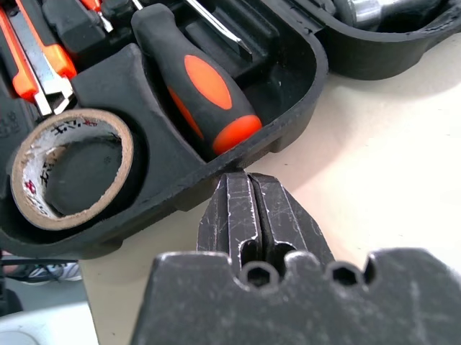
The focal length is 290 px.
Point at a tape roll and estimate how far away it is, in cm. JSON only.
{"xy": [73, 169], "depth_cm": 12.0}
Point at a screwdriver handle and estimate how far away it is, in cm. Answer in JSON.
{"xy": [205, 89], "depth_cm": 11.3}
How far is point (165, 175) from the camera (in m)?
0.105
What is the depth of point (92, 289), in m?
0.115
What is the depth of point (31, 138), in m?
0.113
